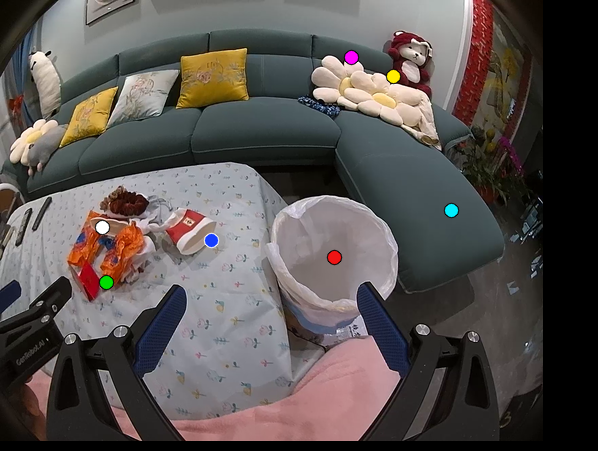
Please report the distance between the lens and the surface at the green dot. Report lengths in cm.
29.1 centimetres
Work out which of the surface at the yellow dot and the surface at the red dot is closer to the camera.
the surface at the red dot
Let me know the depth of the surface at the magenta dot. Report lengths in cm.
109.1 centimetres
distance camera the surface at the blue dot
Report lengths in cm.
39.6 centimetres
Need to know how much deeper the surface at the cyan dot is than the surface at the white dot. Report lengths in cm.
24.8 centimetres
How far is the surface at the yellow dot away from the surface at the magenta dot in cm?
38.8 centimetres
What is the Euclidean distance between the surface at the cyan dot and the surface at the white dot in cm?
104.7 centimetres
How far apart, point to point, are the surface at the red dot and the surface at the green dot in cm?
53.3 centimetres
